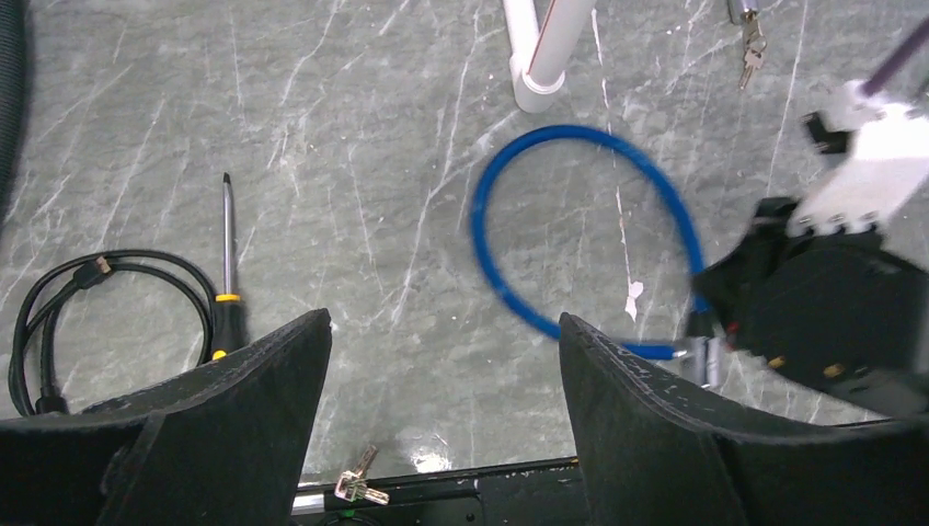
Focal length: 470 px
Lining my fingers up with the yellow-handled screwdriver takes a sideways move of seventeen centimetres to the left.
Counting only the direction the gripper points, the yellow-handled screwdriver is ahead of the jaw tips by ten centimetres.
